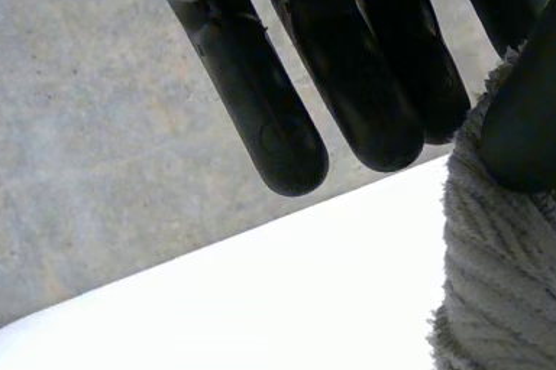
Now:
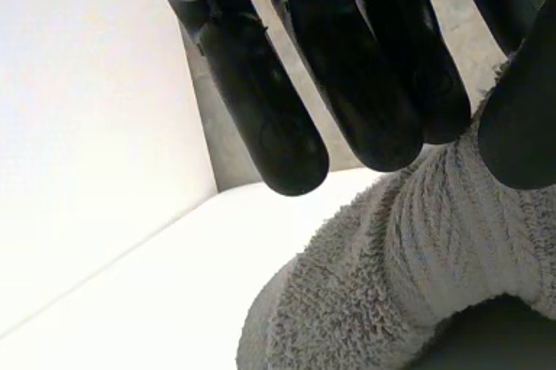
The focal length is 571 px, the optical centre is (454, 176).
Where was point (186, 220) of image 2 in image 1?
out of view
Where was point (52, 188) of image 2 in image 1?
out of view
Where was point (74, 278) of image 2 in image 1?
out of view
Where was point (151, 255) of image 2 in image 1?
out of view
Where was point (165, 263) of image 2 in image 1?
out of view
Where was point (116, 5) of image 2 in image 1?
out of view
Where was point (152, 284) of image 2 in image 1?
out of view
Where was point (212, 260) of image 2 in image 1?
out of view
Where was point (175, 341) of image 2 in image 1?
out of view
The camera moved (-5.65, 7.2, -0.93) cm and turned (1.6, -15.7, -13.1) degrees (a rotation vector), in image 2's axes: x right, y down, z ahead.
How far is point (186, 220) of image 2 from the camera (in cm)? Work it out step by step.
Same point in image 1: out of view, so can't triangulate
Depth by eye ≈ 56.5 cm
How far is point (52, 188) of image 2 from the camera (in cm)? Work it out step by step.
Same point in image 1: out of view, so can't triangulate
Depth by eye ≈ 41.3 cm
